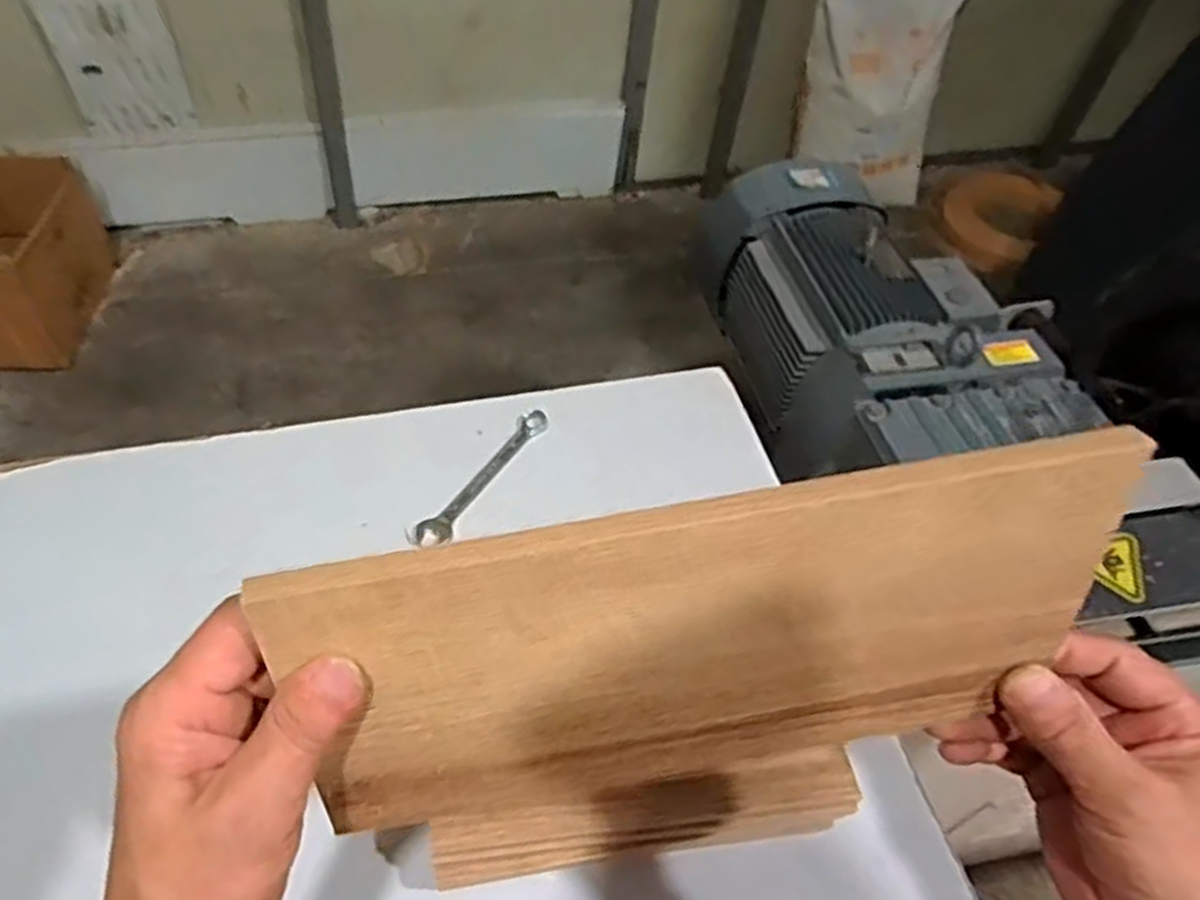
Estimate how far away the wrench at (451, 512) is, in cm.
82.3
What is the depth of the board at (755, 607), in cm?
30.4
